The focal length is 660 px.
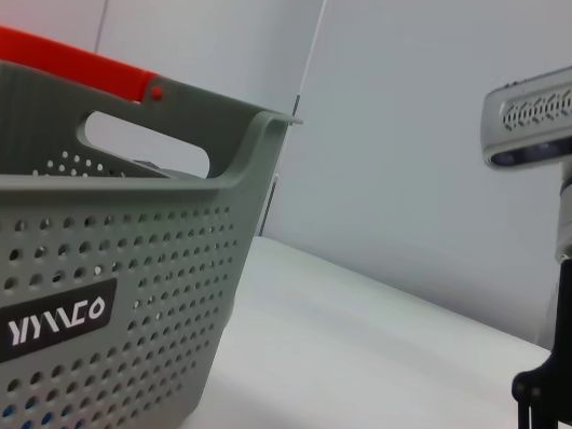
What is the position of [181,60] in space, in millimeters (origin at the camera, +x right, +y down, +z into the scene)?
(-105, -155, 665)

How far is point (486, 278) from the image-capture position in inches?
32.74

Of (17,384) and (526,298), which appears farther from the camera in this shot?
(526,298)

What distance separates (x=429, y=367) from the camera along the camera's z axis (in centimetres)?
61.4

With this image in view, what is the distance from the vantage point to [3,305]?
22.3 cm

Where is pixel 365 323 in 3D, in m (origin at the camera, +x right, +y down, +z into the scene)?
(0.083, 0.115, 0.685)

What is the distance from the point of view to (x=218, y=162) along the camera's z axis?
425mm

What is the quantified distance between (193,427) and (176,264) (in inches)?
5.54

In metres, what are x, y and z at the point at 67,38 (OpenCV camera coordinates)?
(-0.176, -0.142, 0.536)

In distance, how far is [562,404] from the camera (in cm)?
29.8

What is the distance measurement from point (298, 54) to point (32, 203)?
68.3 centimetres

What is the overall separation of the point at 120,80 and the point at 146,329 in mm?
221

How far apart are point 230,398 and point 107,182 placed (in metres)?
0.25

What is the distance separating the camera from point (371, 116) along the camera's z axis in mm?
867

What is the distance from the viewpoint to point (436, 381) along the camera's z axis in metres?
0.59

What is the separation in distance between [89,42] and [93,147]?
13.0 centimetres

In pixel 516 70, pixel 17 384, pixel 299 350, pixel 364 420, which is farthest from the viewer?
pixel 516 70

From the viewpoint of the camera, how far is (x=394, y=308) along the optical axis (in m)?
0.77

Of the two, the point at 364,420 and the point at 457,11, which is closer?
the point at 364,420

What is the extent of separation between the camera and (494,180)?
2.675 feet

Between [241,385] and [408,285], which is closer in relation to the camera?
[241,385]

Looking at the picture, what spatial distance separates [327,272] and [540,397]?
1.799ft

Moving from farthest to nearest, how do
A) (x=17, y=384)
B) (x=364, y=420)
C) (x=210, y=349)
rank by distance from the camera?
(x=364, y=420), (x=210, y=349), (x=17, y=384)
